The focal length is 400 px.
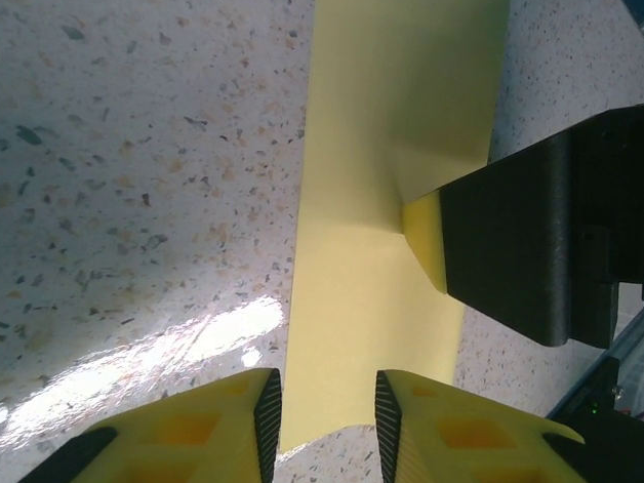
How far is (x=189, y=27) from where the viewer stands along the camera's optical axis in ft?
0.36

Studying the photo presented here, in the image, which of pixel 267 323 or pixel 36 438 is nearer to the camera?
pixel 36 438

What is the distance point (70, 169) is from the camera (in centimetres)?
9.8

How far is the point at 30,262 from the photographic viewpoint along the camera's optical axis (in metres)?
0.10

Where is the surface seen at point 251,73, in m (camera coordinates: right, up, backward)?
(-0.022, 0.052, -0.123)

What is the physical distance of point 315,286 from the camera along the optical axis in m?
0.15

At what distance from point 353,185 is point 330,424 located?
0.334 ft

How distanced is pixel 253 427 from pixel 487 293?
87 mm

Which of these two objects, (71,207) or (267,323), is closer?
(71,207)

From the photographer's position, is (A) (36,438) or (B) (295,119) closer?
(A) (36,438)

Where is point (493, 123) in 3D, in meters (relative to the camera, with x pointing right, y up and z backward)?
(0.093, 0.064, -0.214)

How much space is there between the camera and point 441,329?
8.41 inches

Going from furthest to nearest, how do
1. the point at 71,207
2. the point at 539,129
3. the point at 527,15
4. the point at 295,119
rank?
1. the point at 539,129
2. the point at 527,15
3. the point at 295,119
4. the point at 71,207

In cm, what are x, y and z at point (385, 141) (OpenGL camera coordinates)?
(2.6, 4.1, -16.4)

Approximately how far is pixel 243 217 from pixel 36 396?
7.3 centimetres

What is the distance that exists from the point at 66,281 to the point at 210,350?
4.8cm

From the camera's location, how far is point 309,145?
14.1 cm

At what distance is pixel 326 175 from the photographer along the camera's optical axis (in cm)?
14.8

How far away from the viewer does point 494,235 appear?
117mm

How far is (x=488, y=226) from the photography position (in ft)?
0.39

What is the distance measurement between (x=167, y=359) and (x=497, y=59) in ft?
0.69

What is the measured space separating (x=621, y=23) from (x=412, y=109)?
25.8 centimetres

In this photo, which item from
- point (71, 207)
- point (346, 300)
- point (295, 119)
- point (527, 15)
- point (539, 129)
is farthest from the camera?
point (539, 129)
